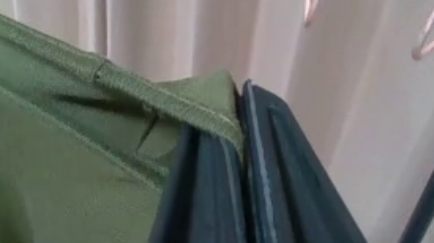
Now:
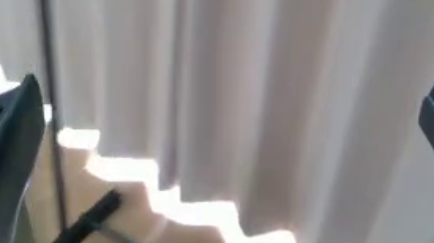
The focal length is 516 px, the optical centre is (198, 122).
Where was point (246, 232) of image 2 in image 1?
out of view
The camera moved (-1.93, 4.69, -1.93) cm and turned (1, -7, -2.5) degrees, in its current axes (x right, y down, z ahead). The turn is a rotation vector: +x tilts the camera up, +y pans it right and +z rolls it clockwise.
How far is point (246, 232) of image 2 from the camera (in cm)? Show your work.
Match in image 1: out of view, so can't triangulate
Depth ≈ 120.9 cm
